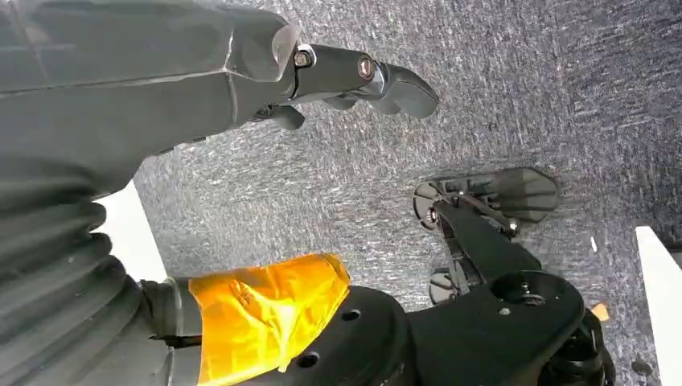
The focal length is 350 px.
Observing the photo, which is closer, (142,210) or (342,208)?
(342,208)

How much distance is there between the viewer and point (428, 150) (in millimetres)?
652

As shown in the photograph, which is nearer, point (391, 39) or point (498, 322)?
point (498, 322)

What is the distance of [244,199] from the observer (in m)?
0.95

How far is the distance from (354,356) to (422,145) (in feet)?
1.82

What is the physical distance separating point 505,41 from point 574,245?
35.2 centimetres

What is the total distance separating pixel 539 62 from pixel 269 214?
0.69 metres

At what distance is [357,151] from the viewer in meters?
0.73

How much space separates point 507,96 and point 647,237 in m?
0.30

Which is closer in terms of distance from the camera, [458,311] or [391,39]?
[458,311]

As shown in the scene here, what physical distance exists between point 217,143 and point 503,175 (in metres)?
0.73

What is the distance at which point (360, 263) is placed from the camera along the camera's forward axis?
811 mm

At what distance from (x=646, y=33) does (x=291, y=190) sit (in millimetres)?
704

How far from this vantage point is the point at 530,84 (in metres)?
0.54

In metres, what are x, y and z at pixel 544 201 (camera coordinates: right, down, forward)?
(0.323, 0.012, 0.559)

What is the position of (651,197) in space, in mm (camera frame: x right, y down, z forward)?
(442, 5, 494)

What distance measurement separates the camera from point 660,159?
1.568 feet

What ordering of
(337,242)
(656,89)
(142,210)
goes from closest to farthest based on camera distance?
(656,89) → (337,242) → (142,210)

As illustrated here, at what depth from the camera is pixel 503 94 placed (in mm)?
561

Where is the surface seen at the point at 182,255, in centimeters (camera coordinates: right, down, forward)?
(-56.9, 21.2, 118.7)

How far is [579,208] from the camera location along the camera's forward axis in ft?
1.79

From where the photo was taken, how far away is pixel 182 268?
1.21 m

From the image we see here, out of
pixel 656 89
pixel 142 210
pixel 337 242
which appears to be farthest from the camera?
pixel 142 210
